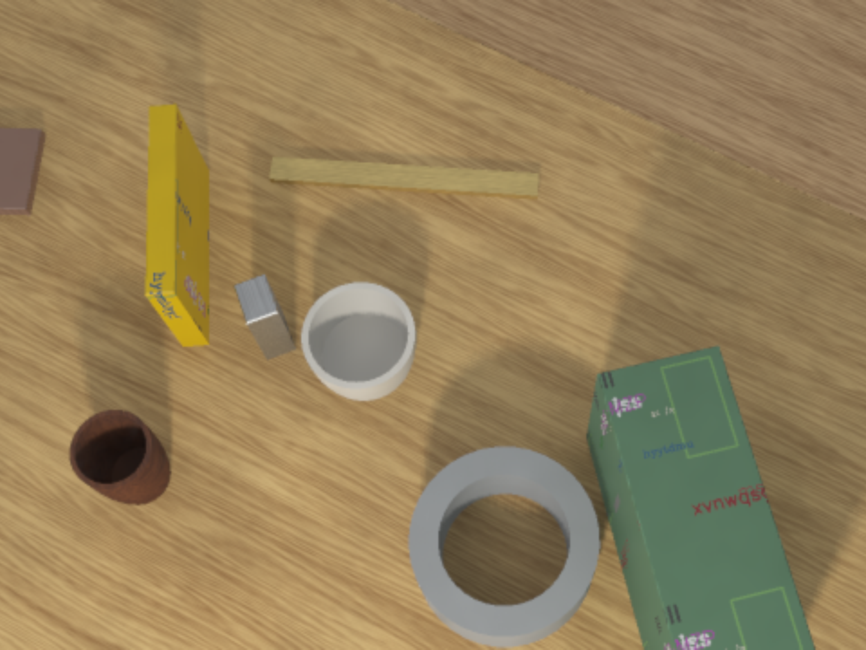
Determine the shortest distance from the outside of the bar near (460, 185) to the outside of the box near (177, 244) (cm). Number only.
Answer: 4.1
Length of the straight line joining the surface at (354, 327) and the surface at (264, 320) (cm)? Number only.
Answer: 7.5
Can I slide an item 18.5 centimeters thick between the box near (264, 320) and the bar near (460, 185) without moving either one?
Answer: no
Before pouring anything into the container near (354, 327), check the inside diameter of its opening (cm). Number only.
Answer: 6.2
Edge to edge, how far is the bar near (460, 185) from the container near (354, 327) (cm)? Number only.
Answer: 8.7
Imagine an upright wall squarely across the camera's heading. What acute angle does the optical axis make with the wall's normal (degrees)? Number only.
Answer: 69
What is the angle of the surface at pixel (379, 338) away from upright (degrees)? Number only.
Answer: 90
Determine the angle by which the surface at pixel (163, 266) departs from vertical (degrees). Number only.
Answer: 89
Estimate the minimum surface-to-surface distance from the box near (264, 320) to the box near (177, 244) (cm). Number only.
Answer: 2.9
